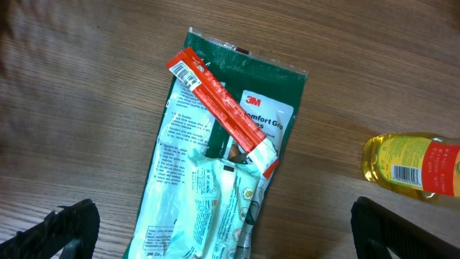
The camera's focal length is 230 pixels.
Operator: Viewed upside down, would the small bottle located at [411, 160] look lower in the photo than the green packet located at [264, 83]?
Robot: no
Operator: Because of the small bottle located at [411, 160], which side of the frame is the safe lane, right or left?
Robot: left
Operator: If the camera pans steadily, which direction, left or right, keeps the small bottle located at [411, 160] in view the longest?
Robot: right
